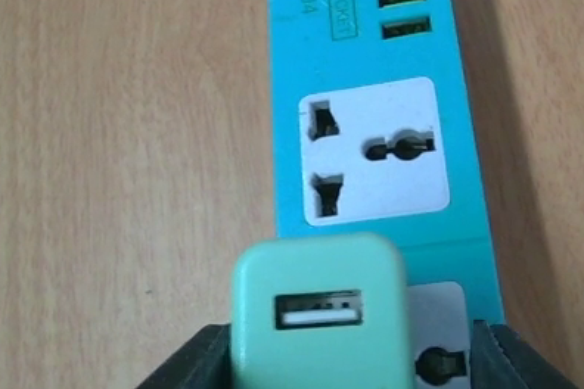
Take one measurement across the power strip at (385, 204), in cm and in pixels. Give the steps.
Physical size ≈ 4.8 cm
Opposite edges: (277, 222), (481, 189)
Size in pixels = √((481 - 277)² + (222 - 189)²) = 207 px
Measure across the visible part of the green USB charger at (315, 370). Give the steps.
Physical size ≈ 2.5 cm
Opposite edges: (233, 370), (413, 370)
Size in pixels = 413 - 233 = 180 px
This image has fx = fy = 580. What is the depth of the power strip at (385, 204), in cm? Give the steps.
Distance = focal length × physical size / size in pixels = 580 × 4.8 / 207 = 13.4 cm
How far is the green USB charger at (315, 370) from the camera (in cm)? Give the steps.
Distance = focal length × physical size / size in pixels = 580 × 2.5 / 180 = 8.1 cm
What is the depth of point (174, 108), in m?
0.188
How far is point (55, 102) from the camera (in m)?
0.199
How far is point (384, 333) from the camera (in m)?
0.079
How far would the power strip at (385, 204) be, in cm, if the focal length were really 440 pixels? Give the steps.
Distance = focal length × physical size / size in pixels = 440 × 4.8 / 207 = 10.2 cm
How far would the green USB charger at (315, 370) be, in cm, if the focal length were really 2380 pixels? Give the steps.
Distance = focal length × physical size / size in pixels = 2380 × 2.5 / 180 = 33.1 cm
